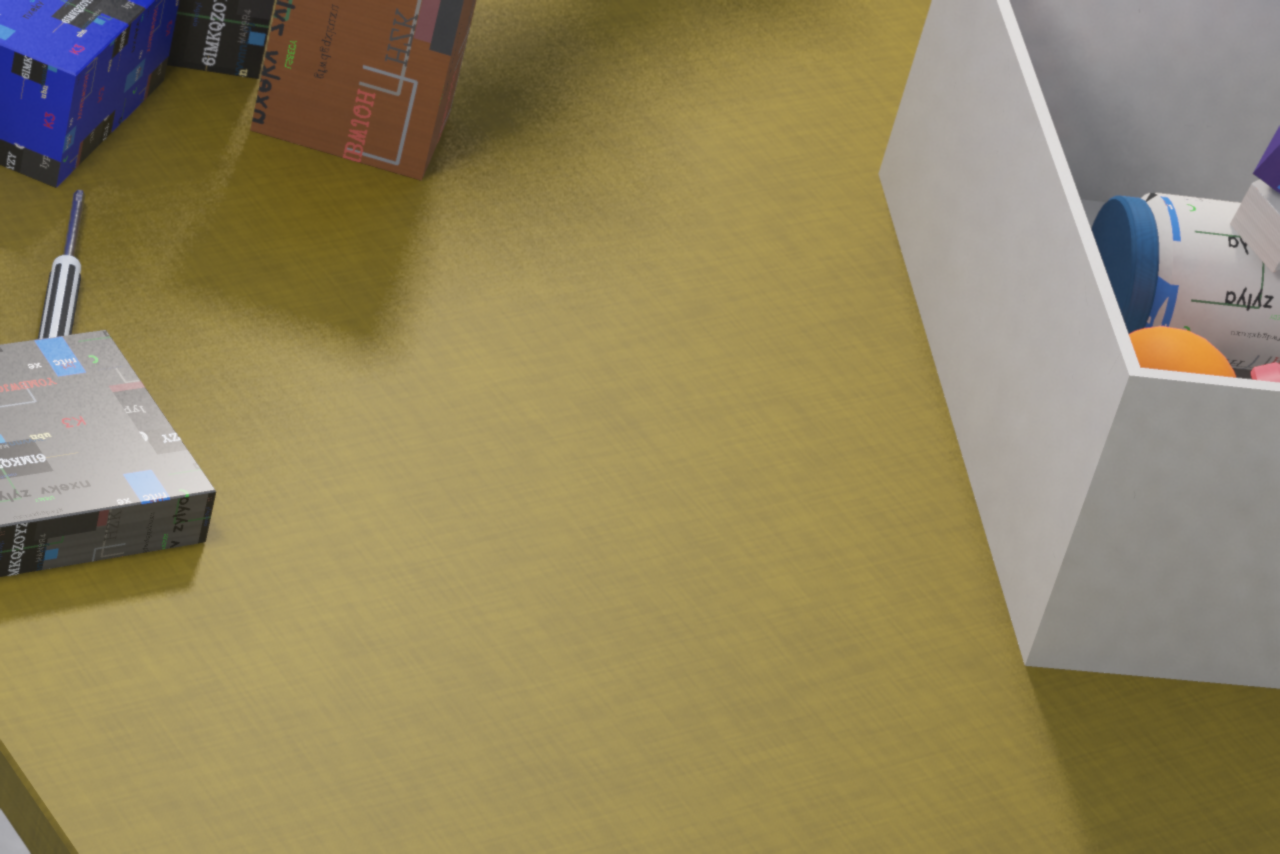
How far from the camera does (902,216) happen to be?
7.552 ft

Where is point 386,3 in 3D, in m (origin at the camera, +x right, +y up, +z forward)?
(-0.126, 0.211, 2.193)

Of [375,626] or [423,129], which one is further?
[423,129]

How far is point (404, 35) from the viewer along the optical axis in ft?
7.224

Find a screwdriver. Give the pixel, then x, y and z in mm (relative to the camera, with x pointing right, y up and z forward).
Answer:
(64, 280), at (-272, 69, 2088)

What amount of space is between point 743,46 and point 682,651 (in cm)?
53.5

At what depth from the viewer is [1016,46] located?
7.051 feet

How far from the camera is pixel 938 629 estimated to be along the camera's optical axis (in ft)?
6.719

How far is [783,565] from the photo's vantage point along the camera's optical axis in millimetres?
2060

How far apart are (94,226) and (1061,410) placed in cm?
48.6

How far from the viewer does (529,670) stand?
1.958 metres

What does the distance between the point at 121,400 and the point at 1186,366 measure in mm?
508

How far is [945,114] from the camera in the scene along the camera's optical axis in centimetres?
224.6

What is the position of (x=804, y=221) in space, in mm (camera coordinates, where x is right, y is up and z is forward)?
(86, 107, 2299)

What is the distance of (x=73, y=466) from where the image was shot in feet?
6.400

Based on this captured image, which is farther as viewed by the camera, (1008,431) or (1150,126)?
(1150,126)

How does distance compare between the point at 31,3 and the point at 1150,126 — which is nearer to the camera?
the point at 31,3

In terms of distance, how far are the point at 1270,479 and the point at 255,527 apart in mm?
459
